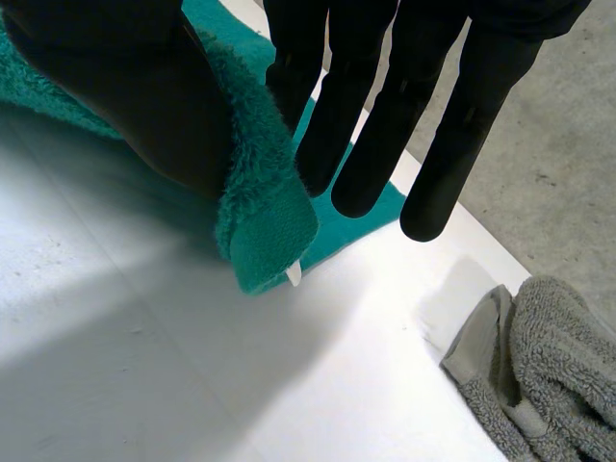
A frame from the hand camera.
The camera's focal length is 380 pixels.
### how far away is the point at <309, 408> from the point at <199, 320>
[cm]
6.5

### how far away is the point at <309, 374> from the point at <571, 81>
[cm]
54.9

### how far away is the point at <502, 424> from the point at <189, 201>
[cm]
22.6

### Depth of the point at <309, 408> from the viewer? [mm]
175

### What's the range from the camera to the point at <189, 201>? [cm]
20.5

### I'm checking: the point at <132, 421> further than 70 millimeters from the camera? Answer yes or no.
Yes

